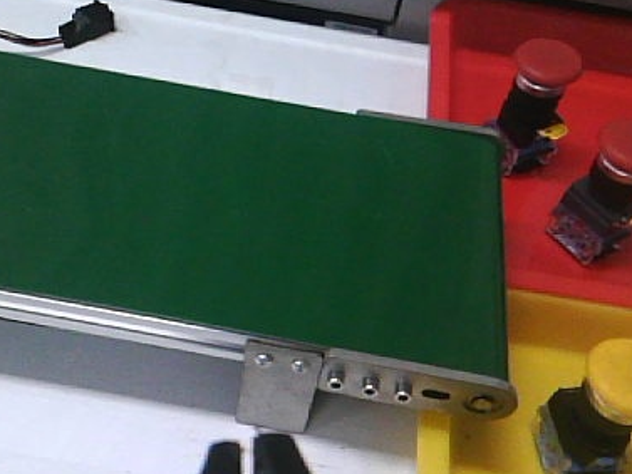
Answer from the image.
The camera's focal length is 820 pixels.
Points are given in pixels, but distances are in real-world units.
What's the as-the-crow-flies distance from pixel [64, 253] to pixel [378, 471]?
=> 17.6 cm
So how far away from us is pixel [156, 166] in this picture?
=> 39.5 cm
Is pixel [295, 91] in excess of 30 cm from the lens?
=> Yes
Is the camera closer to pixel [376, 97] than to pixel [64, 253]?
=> No
